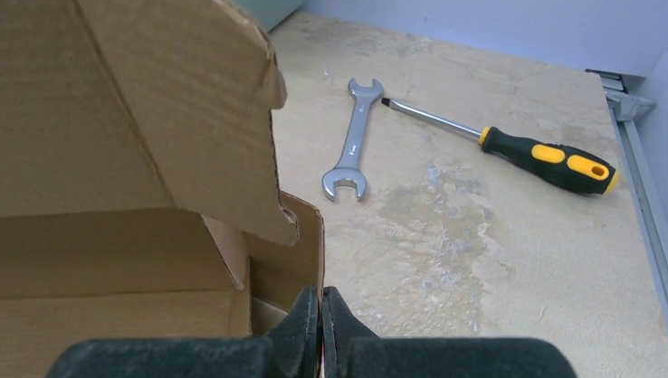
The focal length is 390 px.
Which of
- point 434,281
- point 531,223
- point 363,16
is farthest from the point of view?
point 363,16

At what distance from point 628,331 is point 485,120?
211 millimetres

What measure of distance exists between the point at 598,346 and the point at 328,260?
16.4cm

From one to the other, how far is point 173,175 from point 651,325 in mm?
284

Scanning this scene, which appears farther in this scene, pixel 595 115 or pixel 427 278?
pixel 595 115

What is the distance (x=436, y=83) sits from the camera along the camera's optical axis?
42.1 centimetres

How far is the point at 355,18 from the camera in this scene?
0.538 meters

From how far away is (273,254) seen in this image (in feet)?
0.615

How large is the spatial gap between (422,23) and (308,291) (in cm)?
49.2

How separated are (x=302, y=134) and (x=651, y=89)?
41.6cm

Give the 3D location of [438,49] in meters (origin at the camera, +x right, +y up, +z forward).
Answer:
(0.126, 0.169, 0.483)

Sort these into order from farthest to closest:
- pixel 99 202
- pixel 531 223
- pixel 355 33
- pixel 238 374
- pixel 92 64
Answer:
pixel 355 33, pixel 531 223, pixel 99 202, pixel 92 64, pixel 238 374

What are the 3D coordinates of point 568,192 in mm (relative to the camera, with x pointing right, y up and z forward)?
(186, -3, 313)

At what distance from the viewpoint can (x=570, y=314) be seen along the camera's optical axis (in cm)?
23.6

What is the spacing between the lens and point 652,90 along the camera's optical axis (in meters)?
0.456

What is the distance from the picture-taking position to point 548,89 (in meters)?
0.431

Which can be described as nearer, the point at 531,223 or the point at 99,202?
the point at 99,202

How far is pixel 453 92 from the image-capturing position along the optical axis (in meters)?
0.411

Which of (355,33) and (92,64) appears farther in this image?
(355,33)

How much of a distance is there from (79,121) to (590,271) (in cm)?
29.4

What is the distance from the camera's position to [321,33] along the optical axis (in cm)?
49.0

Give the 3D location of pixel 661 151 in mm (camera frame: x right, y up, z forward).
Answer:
(322, 37, 391)

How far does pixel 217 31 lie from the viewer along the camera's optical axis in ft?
0.214
